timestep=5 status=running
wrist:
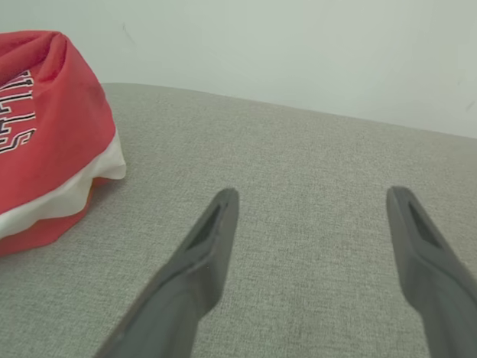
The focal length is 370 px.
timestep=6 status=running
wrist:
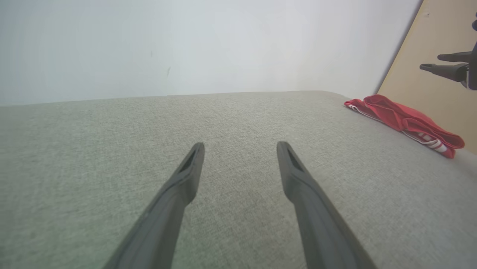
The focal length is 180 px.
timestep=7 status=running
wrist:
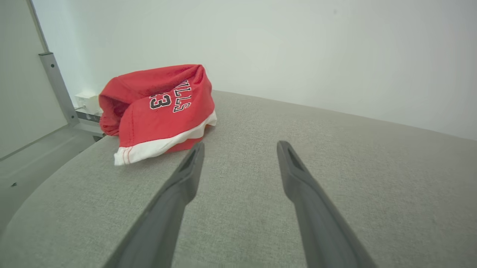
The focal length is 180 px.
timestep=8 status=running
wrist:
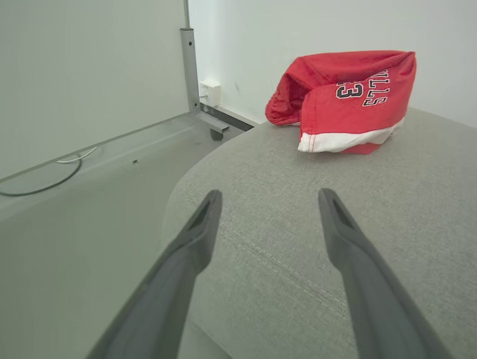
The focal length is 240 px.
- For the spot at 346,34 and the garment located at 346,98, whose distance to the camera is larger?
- the spot at 346,34
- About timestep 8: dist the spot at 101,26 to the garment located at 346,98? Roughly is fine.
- 71cm
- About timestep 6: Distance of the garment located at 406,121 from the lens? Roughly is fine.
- 28cm
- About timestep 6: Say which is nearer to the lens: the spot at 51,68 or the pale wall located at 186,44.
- the spot at 51,68
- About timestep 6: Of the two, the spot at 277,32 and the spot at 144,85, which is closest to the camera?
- the spot at 144,85
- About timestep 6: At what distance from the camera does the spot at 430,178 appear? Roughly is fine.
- 18cm
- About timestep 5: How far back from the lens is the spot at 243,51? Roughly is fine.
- 60cm
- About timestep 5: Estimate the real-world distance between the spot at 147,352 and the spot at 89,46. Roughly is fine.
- 67cm
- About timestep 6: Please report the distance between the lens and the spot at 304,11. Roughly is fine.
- 53cm
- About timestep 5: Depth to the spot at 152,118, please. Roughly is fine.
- 40cm
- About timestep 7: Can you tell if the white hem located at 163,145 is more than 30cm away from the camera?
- no
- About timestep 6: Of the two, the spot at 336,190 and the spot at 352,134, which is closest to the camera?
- the spot at 336,190
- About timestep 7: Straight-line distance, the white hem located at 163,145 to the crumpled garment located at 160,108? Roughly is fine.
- 6cm
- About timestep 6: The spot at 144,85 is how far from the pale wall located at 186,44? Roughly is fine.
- 13cm
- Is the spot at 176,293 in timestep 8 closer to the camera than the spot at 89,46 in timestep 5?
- yes
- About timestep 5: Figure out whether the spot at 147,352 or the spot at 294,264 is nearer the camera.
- the spot at 147,352
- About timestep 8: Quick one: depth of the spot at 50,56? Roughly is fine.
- 63cm
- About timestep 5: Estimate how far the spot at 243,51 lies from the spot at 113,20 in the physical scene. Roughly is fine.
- 21cm
